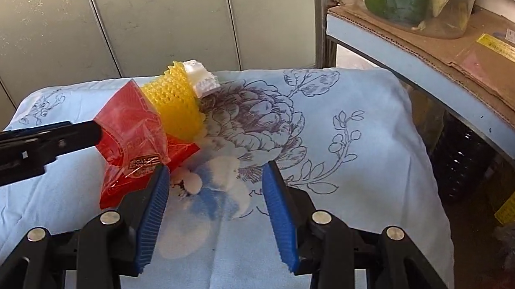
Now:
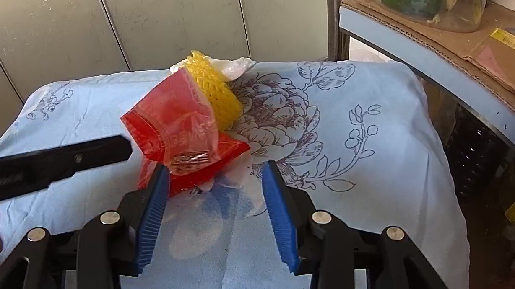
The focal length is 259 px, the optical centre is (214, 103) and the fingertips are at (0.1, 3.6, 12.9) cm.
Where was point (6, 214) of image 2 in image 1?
[1, 217]
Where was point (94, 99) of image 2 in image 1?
[85, 104]
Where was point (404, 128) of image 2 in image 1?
[387, 133]
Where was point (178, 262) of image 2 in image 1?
[168, 261]
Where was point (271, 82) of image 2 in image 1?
[258, 89]
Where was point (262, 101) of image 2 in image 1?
[249, 108]
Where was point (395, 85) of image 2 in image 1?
[379, 91]
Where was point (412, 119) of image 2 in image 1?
[395, 124]
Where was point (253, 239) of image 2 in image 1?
[239, 239]
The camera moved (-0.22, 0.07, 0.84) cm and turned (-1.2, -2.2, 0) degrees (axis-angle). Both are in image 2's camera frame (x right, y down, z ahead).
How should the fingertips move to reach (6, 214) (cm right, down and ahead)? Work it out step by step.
In image 1: (1, 217)
Lens distortion: too large to triangulate
Depth by eye ≈ 18.5 cm
Right of the camera ≈ -21.6 cm
Down from the camera ≈ 11.6 cm
From the fingertips = (right, down, depth) − fingertips = (-21.6, 11.6, 18.5) − (0.1, 3.6, 12.9) = (-21.7, 8.0, 5.6) cm
Between the fingers? no
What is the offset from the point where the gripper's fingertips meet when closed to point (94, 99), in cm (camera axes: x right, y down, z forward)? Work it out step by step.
In image 1: (85, 104)
Lens distortion: too large to triangulate
Depth by eye ≈ 30.2 cm
Right of the camera ≈ -15.2 cm
Down from the camera ≈ -0.5 cm
From the fingertips = (right, down, depth) − fingertips = (-15.2, -0.5, 30.2) − (0.1, 3.6, 12.9) = (-15.3, -4.1, 17.3) cm
Between the fingers? no
